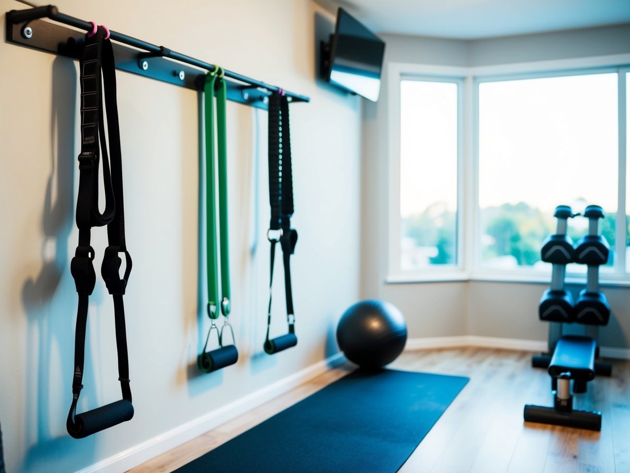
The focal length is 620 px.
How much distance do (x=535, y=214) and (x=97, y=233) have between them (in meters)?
3.47

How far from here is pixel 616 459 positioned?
248 centimetres

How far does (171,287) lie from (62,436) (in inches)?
27.8

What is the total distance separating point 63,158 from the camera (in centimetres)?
203

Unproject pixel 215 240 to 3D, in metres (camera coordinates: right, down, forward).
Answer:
(-0.42, 0.02, 2.64)

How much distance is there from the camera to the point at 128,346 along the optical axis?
2324 mm

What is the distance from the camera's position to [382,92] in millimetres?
4500

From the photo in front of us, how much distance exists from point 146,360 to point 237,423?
2.22 feet

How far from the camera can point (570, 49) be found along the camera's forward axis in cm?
446

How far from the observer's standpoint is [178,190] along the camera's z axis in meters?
2.55

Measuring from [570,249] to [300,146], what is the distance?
1.86 meters

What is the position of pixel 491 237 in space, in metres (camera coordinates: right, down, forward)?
(1.35, 0.01, 4.79)

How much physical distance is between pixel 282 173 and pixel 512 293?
92.6 inches

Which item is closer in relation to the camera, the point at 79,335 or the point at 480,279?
the point at 79,335

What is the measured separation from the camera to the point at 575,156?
4.56 metres

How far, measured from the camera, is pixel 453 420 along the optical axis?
295 centimetres

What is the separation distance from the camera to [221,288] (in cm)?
271

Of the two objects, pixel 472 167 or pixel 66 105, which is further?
pixel 472 167

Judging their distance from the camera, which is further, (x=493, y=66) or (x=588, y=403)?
(x=493, y=66)

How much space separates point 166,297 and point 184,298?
4.4 inches

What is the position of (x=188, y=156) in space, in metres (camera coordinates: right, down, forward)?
(-0.53, -0.34, 2.60)

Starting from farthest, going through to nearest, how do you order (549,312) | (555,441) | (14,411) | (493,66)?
(493,66)
(549,312)
(555,441)
(14,411)

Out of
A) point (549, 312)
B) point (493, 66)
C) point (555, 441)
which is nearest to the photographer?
point (555, 441)
